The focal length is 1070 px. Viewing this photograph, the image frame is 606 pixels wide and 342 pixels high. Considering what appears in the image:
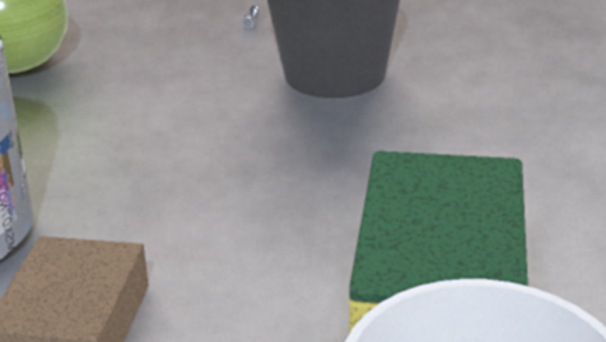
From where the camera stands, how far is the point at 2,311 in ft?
1.456

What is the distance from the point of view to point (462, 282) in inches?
13.99

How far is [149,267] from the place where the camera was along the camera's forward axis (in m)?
0.507

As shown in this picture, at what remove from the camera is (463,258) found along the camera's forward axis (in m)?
0.460

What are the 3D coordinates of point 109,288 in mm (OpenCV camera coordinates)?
(-81, 49, 455)

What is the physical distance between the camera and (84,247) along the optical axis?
1.573 feet

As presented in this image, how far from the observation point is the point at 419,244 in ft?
1.538

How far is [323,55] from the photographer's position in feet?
2.037

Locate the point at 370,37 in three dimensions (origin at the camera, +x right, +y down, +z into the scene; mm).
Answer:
(39, -77, 619)

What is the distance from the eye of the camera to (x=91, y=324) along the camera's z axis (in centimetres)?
43.5
